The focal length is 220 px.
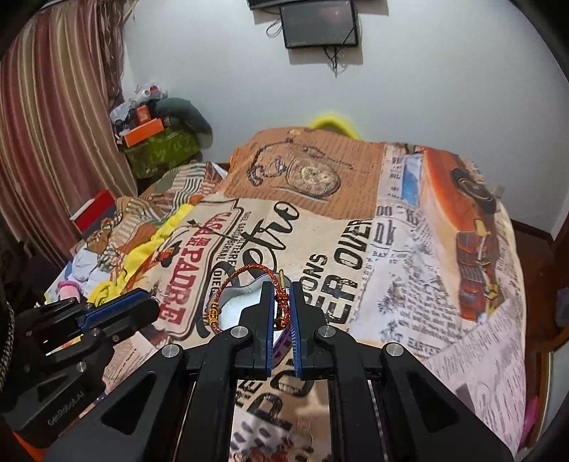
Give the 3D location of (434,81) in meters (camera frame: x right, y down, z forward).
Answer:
(0.833, -0.814, 0.720)

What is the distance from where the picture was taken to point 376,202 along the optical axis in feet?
1.377

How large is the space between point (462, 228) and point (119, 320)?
1.850 feet

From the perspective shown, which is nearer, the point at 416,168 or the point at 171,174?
the point at 416,168

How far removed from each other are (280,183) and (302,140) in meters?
0.203

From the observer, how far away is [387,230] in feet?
1.049

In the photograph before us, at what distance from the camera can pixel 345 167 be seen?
544 mm

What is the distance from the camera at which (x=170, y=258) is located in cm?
31.8

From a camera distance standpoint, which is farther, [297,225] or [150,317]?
[297,225]

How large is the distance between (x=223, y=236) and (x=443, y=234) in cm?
42.1

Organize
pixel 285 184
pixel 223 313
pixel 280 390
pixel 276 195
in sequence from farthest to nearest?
pixel 285 184, pixel 276 195, pixel 223 313, pixel 280 390

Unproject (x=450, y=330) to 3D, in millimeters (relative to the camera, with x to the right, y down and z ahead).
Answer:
(204, 112, 181)

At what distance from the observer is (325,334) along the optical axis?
0.253ft

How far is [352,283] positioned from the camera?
0.836 ft

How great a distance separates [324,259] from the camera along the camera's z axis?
27.9 centimetres

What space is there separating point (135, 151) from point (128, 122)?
0.793ft

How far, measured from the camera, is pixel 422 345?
17.1 cm

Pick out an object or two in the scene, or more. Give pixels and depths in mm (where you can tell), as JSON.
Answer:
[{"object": "bedspread", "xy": [391, 248], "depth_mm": 293}, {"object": "red-and-gold braided bangle", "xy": [244, 272]}]
